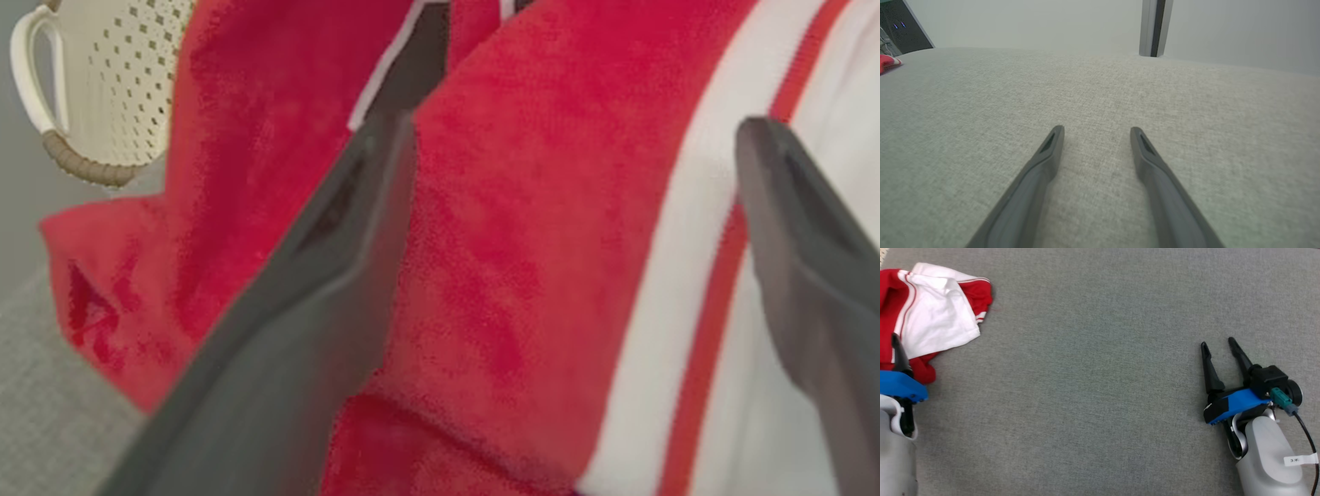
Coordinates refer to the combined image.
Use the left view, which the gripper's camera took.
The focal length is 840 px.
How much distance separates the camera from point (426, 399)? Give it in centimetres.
11.6 cm

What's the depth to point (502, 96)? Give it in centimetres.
12.9 cm

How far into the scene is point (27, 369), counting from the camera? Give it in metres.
0.194 m

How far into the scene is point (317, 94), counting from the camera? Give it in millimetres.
149 mm

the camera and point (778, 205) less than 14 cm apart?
Yes

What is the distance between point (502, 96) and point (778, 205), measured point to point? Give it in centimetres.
5.5 cm

